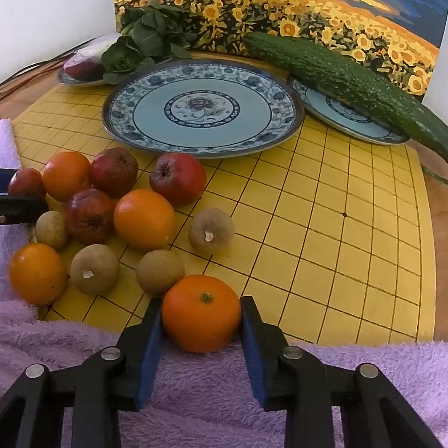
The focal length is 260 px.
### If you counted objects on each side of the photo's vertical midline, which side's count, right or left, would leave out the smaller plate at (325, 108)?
left

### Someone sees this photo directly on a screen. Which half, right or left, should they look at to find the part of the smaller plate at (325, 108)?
right

